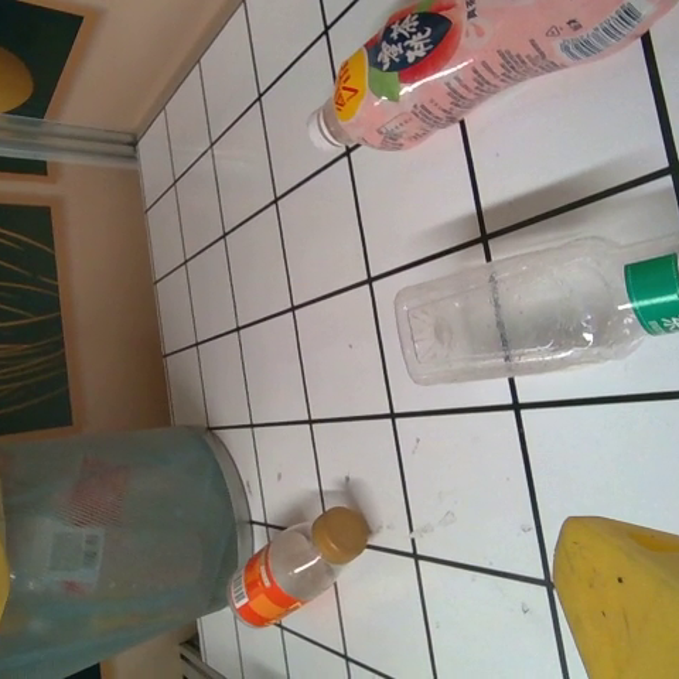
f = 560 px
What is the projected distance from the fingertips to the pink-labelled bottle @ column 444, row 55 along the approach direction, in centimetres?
Roughly 24.3 centimetres ahead of the tips.
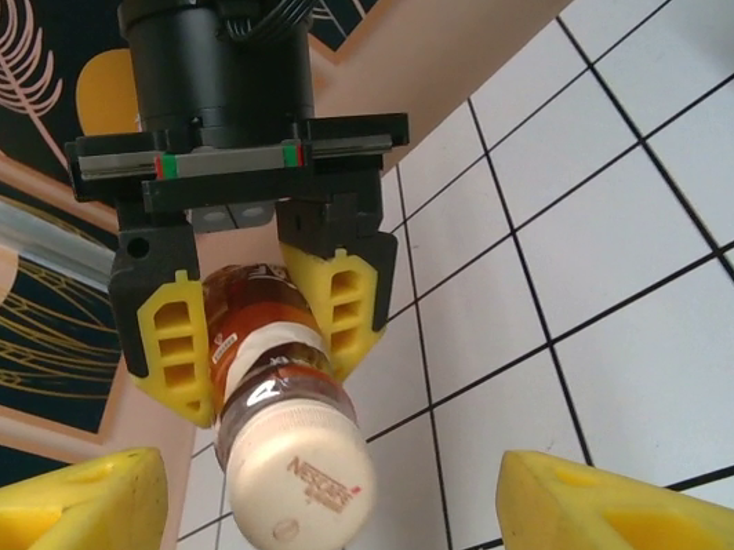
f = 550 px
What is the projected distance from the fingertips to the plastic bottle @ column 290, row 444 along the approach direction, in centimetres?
Roughly 1.8 centimetres ahead of the tips.
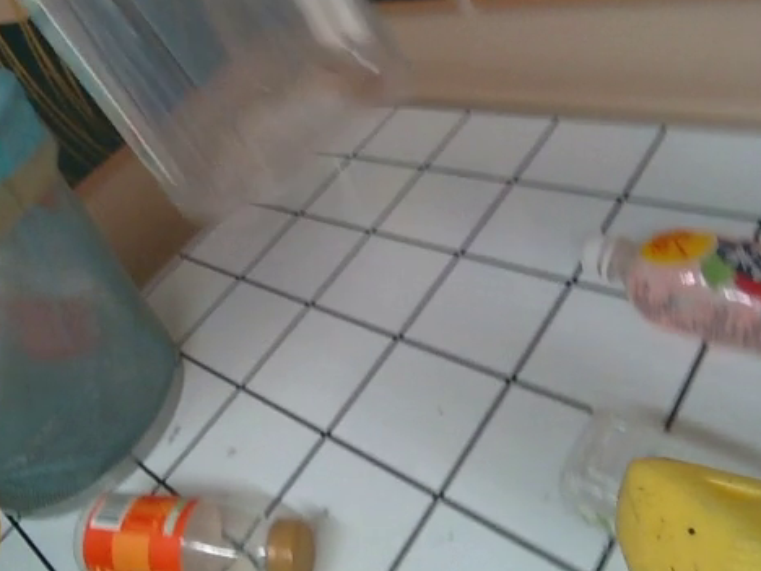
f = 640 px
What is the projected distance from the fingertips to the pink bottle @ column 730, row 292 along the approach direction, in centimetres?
Roughly 26.0 centimetres ahead of the tips.
